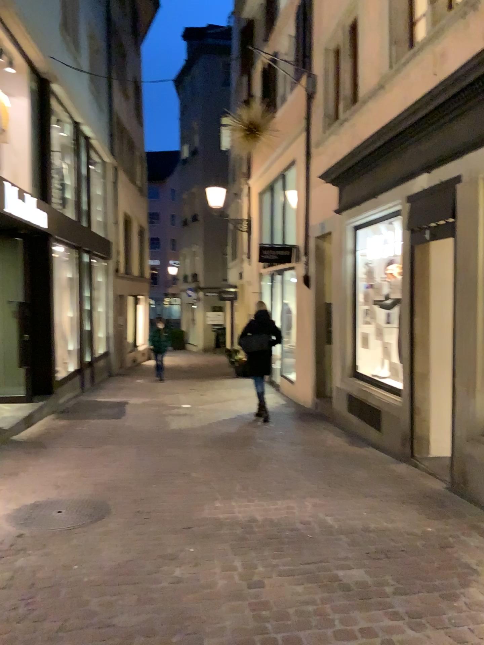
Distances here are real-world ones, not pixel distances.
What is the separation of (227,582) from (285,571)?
0.33m

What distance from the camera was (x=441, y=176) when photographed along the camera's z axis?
14.3 feet

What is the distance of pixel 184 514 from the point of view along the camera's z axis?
12.7 ft

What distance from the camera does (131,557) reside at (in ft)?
10.4

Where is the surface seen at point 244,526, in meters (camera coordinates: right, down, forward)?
(0.02, 1.43, 3.62)

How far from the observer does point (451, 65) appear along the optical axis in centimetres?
404

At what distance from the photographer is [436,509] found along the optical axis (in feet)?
12.7

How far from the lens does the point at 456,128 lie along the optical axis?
4152 millimetres

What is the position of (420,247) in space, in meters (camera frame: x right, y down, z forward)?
(1.57, -0.60, 4.69)

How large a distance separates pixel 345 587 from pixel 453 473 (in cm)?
181

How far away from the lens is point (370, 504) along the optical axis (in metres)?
3.98

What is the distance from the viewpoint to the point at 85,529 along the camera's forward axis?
3.59m

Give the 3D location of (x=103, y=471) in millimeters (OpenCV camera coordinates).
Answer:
(-1257, 1423, 4898)

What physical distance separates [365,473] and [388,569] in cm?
180

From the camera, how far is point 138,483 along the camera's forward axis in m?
4.57
